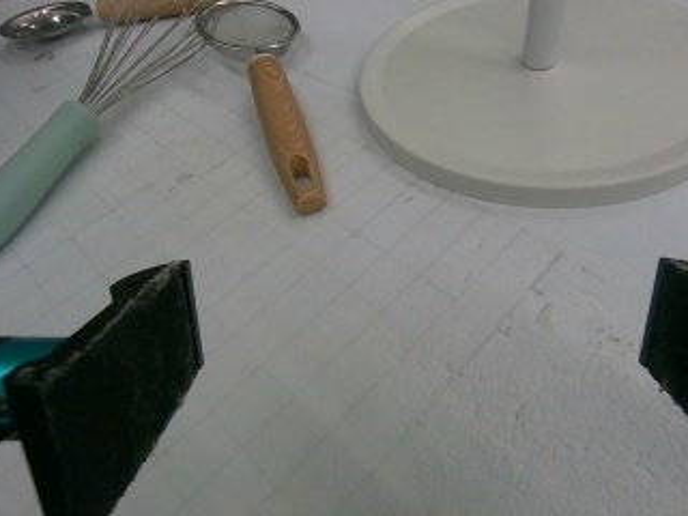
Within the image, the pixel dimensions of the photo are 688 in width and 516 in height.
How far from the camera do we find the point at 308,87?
11.94 inches

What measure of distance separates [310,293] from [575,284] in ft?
0.356

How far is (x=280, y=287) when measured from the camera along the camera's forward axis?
0.677ft

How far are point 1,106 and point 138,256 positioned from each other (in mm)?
221

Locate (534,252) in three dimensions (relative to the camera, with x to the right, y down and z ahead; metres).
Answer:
(0.081, -0.002, 0.195)

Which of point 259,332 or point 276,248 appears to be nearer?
point 259,332

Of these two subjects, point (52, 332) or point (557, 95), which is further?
point (557, 95)

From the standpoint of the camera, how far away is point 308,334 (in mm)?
189

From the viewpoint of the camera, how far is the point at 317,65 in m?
0.320

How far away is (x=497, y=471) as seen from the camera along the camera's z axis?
146 mm

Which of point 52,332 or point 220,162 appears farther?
point 220,162

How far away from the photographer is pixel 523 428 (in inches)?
6.00

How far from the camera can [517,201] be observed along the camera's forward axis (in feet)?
0.689

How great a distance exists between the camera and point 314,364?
181 mm

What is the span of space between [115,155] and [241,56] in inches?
4.13

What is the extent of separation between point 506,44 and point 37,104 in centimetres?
32.7

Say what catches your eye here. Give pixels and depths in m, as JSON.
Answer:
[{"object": "small strainer", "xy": [263, 65], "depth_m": 0.278}]

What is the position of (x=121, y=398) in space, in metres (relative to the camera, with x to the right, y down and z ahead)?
(-0.031, 0.020, 0.067)
